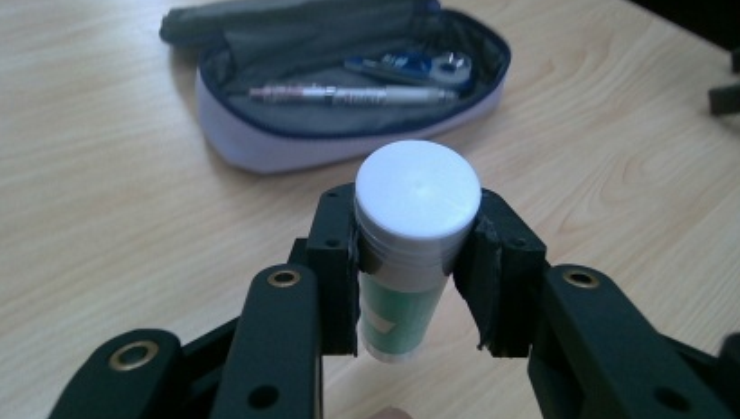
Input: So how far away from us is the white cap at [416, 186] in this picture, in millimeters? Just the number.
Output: 92
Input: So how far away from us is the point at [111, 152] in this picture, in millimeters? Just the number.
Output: 240
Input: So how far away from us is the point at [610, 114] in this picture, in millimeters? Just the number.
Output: 325
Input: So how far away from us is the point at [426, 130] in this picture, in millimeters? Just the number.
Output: 249
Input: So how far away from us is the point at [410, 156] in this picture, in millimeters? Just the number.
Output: 99
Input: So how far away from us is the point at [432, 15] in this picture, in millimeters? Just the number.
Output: 322
